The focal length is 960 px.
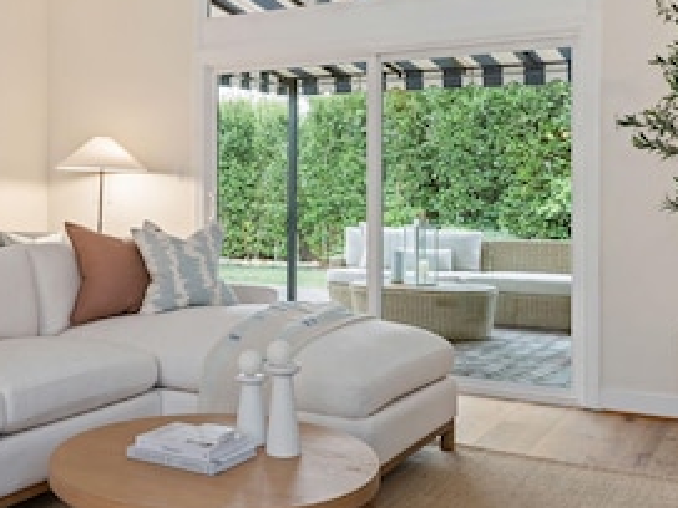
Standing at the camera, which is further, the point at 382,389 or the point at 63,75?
the point at 63,75

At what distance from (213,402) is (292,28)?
2.94m

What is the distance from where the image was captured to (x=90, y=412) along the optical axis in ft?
10.8

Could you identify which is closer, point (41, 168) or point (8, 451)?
point (8, 451)

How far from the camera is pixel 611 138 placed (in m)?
4.97

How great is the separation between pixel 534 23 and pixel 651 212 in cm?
112

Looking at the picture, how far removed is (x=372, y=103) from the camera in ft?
18.4

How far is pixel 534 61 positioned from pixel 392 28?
2.60ft

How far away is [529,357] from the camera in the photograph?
5.37 metres

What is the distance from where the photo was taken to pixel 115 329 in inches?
153

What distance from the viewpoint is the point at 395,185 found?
5.61m

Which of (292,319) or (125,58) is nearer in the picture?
(292,319)

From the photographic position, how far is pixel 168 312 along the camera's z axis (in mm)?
4209

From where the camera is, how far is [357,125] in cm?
570

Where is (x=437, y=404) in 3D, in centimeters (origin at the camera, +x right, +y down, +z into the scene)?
(36, 58, 390)

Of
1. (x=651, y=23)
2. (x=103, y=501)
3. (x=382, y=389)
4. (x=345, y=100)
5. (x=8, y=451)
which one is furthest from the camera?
(x=345, y=100)

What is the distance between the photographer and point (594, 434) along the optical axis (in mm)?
4588

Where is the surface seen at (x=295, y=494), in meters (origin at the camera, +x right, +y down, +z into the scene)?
(-0.11, 0.57, 2.32)

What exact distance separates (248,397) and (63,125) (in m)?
4.41

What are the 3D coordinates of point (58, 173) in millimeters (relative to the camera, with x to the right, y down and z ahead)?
(-1990, -572, 6574)

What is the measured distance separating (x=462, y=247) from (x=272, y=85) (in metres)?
1.54

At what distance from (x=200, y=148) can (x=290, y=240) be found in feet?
2.76

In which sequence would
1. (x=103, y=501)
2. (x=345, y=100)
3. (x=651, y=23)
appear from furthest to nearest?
(x=345, y=100)
(x=651, y=23)
(x=103, y=501)
